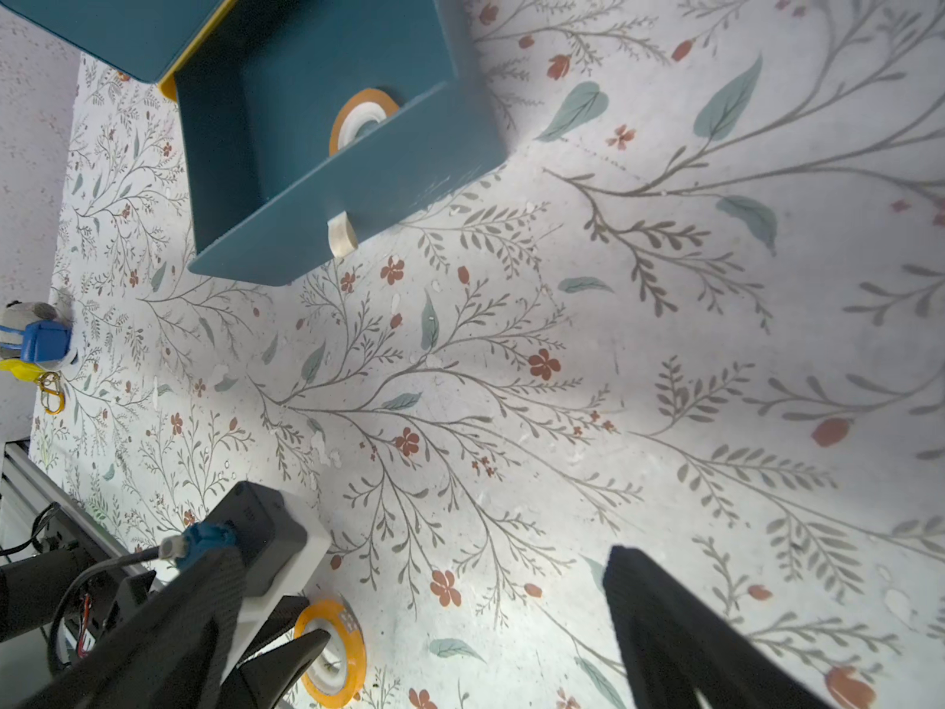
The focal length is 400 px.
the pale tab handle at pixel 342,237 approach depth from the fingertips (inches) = 6
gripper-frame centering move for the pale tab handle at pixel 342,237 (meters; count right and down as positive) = -0.05, -0.04
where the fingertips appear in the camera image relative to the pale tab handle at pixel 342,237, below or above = below
